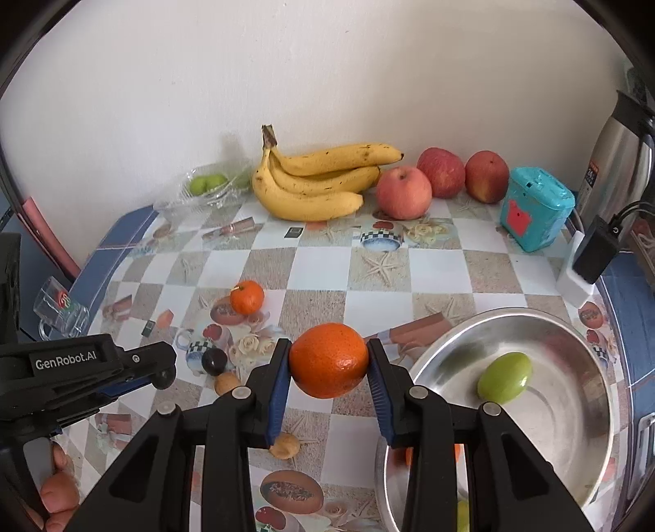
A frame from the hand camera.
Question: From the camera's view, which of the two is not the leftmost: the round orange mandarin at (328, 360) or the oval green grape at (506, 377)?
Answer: the oval green grape

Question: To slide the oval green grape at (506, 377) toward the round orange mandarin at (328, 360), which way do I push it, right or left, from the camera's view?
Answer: left

